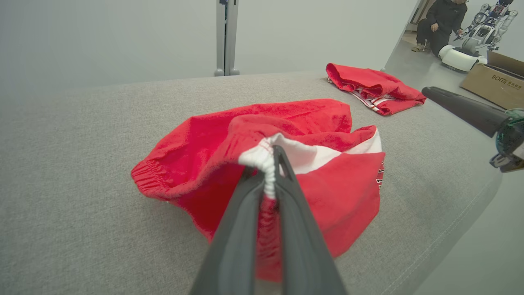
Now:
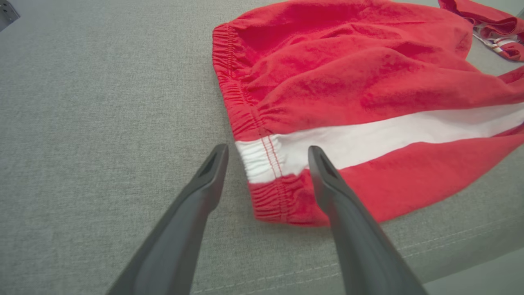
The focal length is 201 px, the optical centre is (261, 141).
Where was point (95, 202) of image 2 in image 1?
out of view
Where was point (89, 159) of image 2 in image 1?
out of view
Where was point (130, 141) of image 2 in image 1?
out of view
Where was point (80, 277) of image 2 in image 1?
out of view
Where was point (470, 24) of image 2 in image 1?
[345, 110]
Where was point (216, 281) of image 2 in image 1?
out of view
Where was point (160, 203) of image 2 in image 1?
out of view
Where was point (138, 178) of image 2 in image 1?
out of view
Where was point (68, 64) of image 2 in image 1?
out of view
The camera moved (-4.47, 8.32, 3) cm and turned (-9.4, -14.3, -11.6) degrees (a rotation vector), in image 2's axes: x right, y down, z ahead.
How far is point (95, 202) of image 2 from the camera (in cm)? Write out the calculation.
In image 1: out of view, so can't triangulate
Depth ≈ 12.6 cm
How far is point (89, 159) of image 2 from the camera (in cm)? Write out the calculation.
In image 1: out of view, so can't triangulate
Depth ≈ 13.8 cm
